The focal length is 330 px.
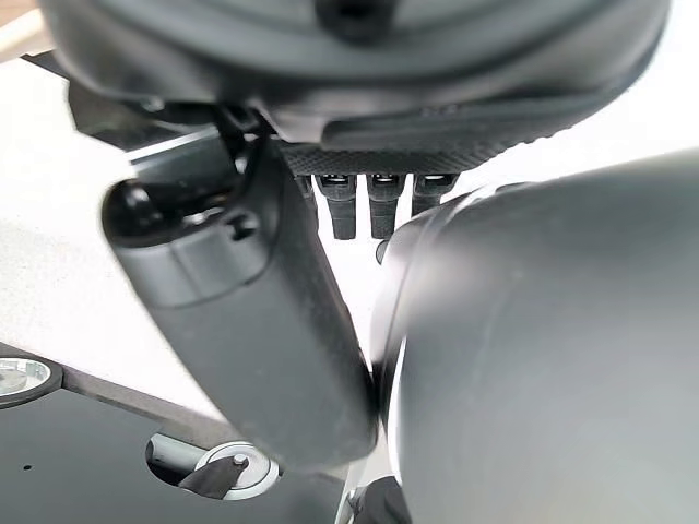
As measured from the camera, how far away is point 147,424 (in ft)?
2.00

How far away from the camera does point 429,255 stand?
3.22 inches

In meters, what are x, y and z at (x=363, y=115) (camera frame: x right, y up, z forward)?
(0.003, 0.030, 0.063)

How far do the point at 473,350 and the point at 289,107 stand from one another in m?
0.06

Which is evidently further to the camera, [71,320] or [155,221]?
[71,320]

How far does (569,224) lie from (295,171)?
0.237 ft

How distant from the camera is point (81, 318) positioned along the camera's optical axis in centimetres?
66.8

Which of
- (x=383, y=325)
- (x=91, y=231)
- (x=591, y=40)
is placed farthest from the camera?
(x=91, y=231)

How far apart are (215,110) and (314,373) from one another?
0.06 meters

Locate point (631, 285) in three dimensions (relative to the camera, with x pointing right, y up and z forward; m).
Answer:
(0.044, -0.002, 0.051)

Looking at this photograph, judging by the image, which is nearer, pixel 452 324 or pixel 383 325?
pixel 452 324

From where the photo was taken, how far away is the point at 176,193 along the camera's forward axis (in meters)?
0.07

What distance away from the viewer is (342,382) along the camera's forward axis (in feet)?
0.28

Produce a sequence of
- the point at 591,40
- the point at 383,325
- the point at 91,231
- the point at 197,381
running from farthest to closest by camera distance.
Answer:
the point at 91,231, the point at 383,325, the point at 197,381, the point at 591,40

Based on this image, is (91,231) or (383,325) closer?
(383,325)

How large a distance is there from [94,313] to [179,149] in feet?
2.53

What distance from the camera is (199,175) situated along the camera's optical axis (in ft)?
0.21

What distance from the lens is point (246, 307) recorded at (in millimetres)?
66

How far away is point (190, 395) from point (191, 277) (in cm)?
69.4

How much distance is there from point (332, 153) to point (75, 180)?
76.5 cm

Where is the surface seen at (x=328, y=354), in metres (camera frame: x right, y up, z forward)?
(-0.005, -0.020, 0.080)

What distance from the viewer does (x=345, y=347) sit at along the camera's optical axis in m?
0.09

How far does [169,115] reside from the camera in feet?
0.20
